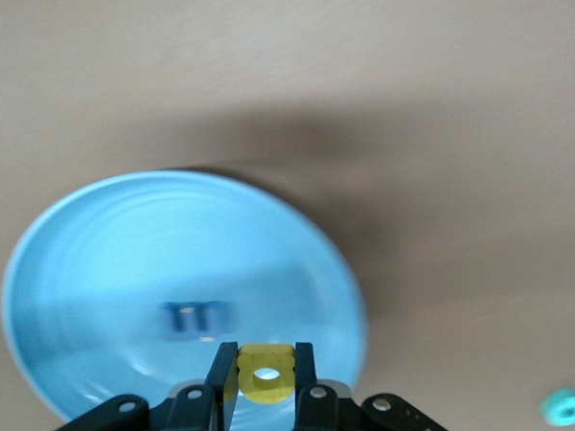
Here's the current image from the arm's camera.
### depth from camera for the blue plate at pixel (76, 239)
20.2 centimetres

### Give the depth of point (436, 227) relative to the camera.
21.2 centimetres

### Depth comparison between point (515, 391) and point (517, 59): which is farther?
Point (515, 391)

